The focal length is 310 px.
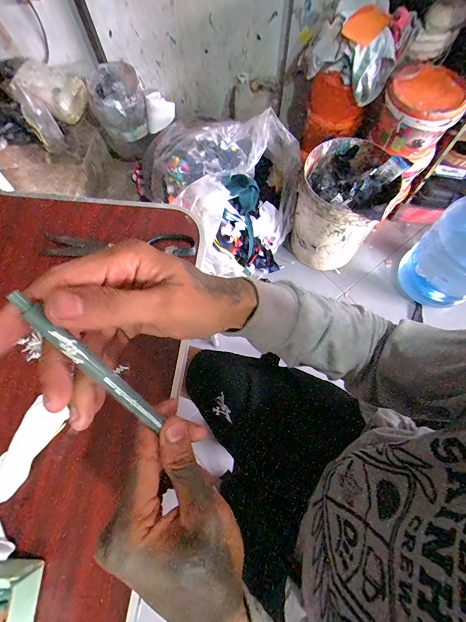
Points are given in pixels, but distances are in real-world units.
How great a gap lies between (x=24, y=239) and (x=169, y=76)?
103.5 cm

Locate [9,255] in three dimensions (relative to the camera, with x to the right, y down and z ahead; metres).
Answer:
(-0.356, -0.088, 0.487)

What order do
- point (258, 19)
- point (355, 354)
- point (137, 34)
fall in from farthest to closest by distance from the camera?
point (137, 34)
point (258, 19)
point (355, 354)

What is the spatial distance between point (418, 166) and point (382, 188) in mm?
158

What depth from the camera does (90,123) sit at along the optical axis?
1.241m

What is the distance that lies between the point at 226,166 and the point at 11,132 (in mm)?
947

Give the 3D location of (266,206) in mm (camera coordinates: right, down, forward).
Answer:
(121, -376, 1097)

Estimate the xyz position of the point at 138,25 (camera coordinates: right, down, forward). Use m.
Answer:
(-0.330, -0.997, 1.067)

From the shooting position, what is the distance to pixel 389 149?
896mm

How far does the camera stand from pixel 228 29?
1023 mm

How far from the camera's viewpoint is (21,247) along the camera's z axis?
0.492 meters

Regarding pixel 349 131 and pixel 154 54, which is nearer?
pixel 349 131

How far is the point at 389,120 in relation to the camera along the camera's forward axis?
2.911ft

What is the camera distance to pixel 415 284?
1.041m

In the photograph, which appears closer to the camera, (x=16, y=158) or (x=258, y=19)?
(x=258, y=19)

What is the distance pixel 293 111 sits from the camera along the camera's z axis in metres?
1.102

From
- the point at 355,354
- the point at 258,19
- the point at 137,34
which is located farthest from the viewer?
the point at 137,34

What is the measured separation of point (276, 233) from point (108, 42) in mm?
938

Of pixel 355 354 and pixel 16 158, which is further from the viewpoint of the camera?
pixel 16 158

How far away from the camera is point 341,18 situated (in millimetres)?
814

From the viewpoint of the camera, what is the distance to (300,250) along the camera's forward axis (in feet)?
3.784

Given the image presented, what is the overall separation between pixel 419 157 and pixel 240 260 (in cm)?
65.3

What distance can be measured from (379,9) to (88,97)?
3.329ft
